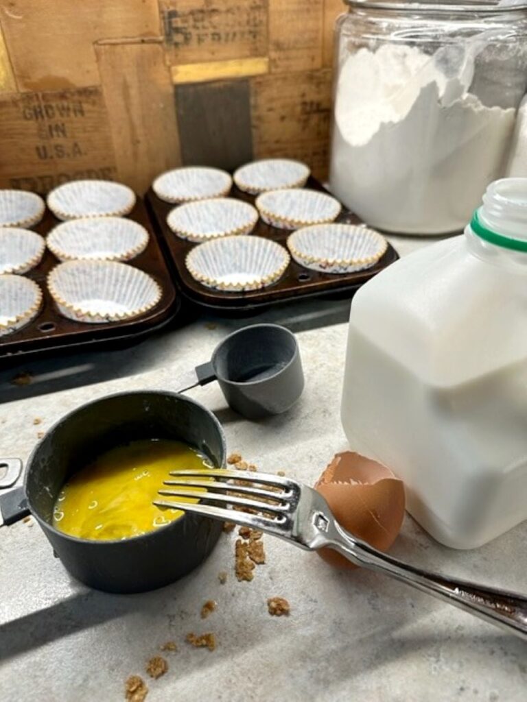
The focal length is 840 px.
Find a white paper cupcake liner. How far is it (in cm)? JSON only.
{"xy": [101, 291], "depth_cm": 54.6}
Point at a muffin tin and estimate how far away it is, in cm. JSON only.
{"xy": [274, 293], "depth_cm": 51.9}
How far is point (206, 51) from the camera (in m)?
0.61
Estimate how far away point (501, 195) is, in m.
0.34
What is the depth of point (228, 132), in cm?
66.1
